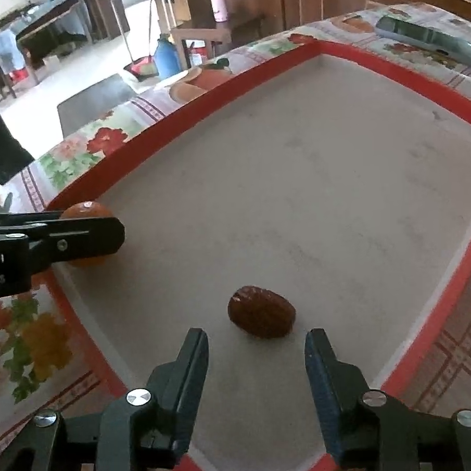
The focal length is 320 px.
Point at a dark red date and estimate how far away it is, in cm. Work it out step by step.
Position in the image: (262, 312)
Opposite edges: (228, 302), (294, 324)
Apparent span = sqrt((294 - 228)^2 + (324 - 302)^2) = 70 px
True span ≈ 2.9 cm
Distance = focal length * true span / apparent span = 320 * 2.9 / 70 = 13.3 cm
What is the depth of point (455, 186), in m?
0.180
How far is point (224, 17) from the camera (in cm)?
112.3
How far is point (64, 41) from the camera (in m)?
2.602
